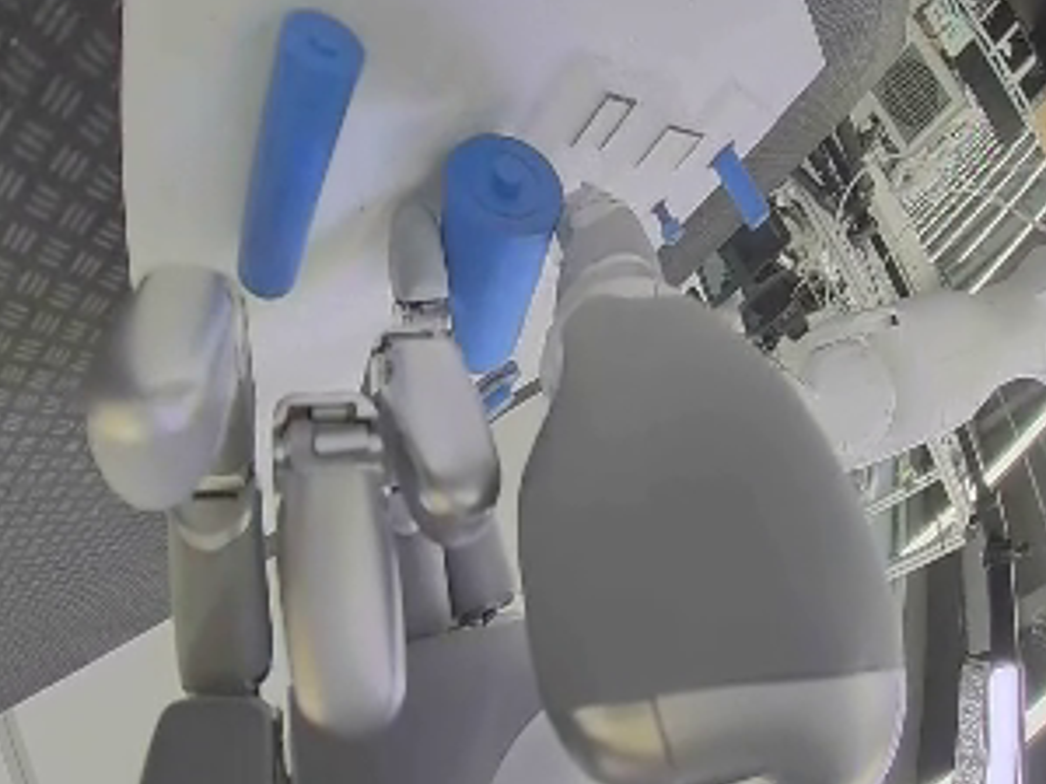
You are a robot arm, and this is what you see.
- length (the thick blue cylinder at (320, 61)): 4.7 cm
